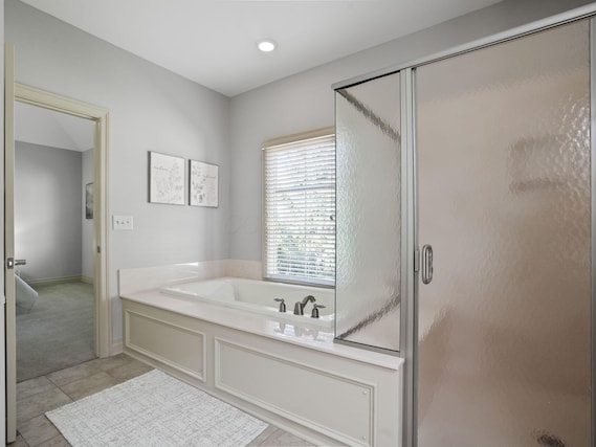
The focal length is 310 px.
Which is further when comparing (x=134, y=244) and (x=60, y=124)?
(x=60, y=124)

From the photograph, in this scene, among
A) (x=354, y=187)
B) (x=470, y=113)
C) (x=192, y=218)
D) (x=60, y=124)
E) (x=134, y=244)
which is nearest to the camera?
(x=470, y=113)

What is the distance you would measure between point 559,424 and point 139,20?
10.8ft

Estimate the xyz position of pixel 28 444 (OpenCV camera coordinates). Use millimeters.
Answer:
(-1353, 1110, 1537)

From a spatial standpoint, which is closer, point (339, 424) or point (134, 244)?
point (339, 424)

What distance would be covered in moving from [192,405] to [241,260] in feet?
5.77

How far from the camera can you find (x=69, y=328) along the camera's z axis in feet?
10.6

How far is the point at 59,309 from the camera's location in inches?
154

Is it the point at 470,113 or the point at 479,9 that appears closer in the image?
the point at 470,113

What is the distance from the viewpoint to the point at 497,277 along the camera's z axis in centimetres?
128

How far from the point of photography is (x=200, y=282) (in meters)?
3.13

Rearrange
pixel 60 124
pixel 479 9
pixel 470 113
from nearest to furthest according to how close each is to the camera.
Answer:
pixel 470 113 < pixel 479 9 < pixel 60 124

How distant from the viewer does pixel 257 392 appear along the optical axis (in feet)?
5.84

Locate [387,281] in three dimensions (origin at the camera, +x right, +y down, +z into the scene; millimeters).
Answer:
(434, 282, 1541)

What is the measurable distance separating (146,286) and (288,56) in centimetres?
243

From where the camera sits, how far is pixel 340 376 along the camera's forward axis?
59.2 inches

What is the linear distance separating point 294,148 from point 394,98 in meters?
1.67

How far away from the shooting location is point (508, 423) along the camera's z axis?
1271 mm

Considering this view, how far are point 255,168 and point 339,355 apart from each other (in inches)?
93.9

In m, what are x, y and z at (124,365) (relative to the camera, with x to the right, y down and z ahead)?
(-1.36, 1.11, 2.40)

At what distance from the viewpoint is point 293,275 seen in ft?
10.2

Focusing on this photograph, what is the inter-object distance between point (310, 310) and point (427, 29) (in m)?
2.44

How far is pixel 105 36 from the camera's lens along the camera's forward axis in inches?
96.8
